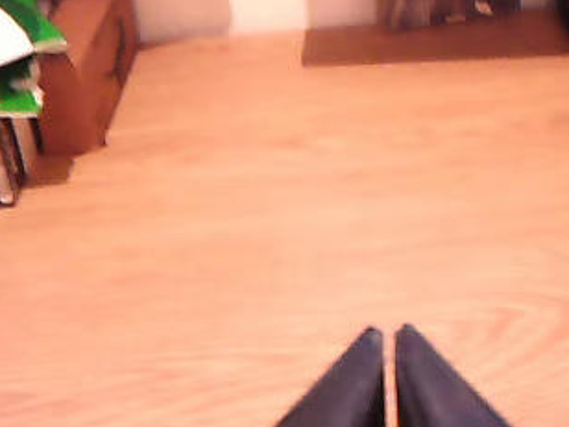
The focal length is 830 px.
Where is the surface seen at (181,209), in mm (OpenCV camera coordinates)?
(-50, -2, 414)

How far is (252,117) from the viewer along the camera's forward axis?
1.611 feet

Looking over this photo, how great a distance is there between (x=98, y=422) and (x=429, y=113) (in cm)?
25.9

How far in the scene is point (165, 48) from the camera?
587mm

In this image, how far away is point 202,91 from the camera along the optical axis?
20.72 inches

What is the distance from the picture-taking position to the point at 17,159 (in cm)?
43.8

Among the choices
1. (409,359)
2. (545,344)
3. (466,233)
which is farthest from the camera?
(466,233)

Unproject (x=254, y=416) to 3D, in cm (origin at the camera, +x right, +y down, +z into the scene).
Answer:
(-1.0, 7.1, 29.9)

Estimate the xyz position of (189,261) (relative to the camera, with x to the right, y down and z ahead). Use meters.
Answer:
(-0.042, 0.021, 0.378)

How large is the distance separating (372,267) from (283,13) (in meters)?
0.287

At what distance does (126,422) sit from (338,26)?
0.370m

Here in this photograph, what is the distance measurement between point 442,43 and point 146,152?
220mm

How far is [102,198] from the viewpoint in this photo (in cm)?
42.9

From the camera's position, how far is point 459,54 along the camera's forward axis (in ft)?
1.773

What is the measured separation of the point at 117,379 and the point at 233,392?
0.148ft

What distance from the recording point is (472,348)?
315 mm

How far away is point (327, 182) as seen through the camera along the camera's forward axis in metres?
0.423

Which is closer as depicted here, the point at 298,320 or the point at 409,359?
the point at 409,359

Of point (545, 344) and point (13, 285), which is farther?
point (13, 285)

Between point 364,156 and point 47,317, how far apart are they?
7.02 inches

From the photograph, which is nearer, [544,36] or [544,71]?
[544,71]

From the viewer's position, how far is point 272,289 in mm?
356

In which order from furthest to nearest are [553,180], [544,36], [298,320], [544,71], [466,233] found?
[544,36] → [544,71] → [553,180] → [466,233] → [298,320]
